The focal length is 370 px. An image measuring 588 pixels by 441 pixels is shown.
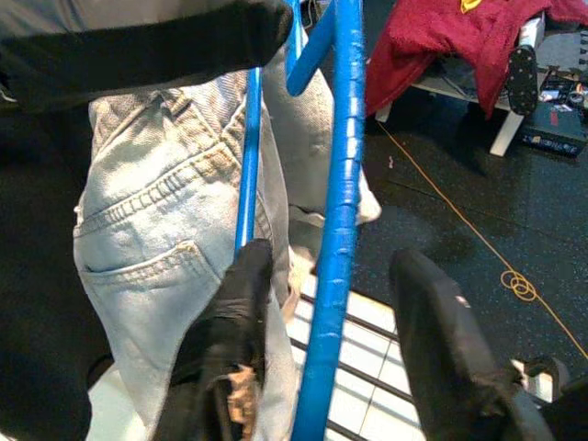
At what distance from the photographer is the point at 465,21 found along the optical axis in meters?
1.060

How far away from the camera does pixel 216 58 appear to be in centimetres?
10.6

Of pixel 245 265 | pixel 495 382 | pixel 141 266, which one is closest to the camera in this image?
pixel 495 382

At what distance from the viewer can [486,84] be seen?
102.8 cm

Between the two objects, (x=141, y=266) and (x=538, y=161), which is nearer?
(x=141, y=266)

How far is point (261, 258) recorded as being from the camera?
97mm

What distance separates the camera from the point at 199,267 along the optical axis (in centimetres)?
20.0

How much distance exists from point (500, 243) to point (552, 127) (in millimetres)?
558

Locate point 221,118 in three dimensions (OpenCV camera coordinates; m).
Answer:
(-0.039, -0.053, 0.196)

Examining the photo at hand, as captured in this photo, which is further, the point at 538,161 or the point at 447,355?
the point at 538,161

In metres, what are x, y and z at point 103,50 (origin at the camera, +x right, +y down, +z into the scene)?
(-0.050, -0.044, 0.096)

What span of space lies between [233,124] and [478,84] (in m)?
1.062

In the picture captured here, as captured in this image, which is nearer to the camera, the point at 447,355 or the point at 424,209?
the point at 447,355

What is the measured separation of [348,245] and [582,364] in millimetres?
1054

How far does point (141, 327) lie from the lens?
0.749 ft

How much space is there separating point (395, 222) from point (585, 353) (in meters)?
0.539

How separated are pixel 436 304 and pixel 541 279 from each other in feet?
3.642

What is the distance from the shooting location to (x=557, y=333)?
2.915 ft

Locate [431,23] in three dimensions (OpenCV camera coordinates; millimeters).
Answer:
(399, -566, 1072)

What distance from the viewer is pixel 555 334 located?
0.887 meters

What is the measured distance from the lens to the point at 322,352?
6.8cm

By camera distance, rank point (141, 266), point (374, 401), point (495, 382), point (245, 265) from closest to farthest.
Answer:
point (495, 382) → point (245, 265) → point (141, 266) → point (374, 401)

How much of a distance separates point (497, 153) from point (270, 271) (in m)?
1.434
